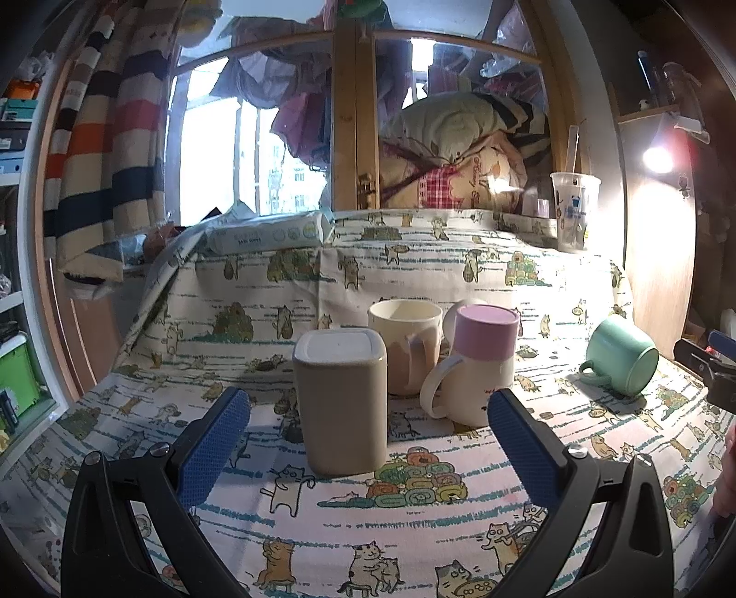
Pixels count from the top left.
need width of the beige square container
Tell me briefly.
To fit around the beige square container, the fingers should spread 6.1 cm.
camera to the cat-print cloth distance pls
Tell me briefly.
Measured from the camera, the cat-print cloth is 15.1 cm away.
